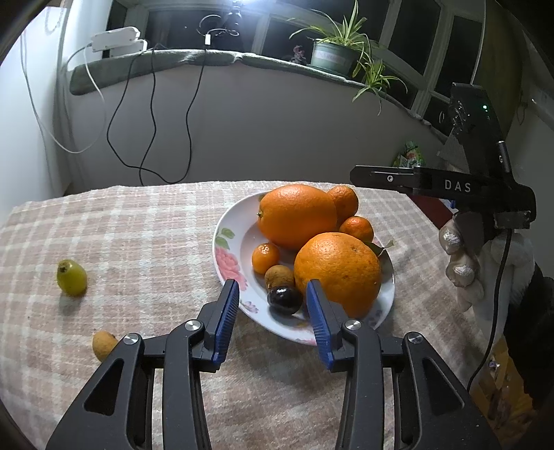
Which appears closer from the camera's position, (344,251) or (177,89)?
(344,251)

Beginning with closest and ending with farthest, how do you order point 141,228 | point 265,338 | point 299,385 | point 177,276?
point 299,385 < point 265,338 < point 177,276 < point 141,228

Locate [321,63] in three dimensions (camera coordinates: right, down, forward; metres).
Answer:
(0.148, -0.510, 0.494)

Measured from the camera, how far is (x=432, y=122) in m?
1.49

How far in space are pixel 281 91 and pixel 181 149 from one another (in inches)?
11.82

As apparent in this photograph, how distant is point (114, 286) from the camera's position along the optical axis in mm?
149

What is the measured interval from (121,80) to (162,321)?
49.5cm

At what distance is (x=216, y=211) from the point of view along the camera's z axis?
24.8cm

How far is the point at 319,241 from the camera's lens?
0.16 m

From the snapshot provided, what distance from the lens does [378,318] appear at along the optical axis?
15.0cm

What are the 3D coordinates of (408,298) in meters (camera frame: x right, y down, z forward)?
(0.163, 0.083, 0.211)

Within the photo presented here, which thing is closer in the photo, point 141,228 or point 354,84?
point 141,228

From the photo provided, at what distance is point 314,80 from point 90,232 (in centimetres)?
59.5

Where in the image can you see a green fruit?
(72, 278)

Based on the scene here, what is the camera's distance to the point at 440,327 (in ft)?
0.59

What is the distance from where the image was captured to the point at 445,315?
0.644 feet

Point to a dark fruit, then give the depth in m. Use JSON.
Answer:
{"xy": [285, 299], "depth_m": 0.144}

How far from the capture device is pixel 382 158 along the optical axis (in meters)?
0.76

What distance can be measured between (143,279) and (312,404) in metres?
0.17
